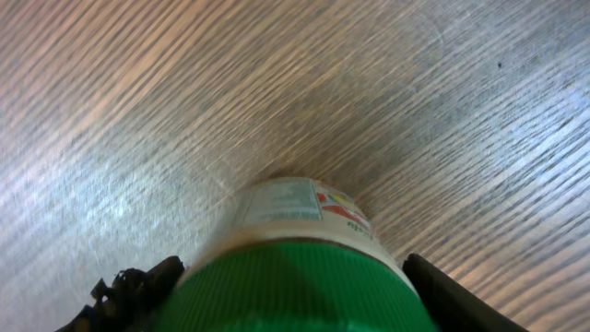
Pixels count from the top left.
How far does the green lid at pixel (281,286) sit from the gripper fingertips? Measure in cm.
3.6
